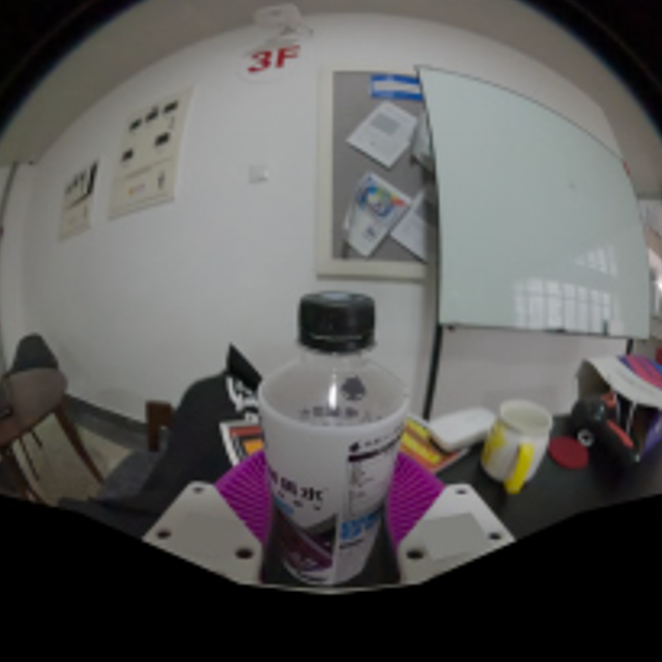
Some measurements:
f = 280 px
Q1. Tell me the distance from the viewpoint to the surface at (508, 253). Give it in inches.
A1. 25 inches

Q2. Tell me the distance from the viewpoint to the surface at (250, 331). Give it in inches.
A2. 47 inches

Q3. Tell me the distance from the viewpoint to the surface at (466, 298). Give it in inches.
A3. 26 inches

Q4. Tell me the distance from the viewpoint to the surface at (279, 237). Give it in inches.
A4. 43 inches

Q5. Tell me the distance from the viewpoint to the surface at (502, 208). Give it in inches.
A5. 24 inches

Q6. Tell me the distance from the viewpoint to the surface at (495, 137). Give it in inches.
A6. 23 inches

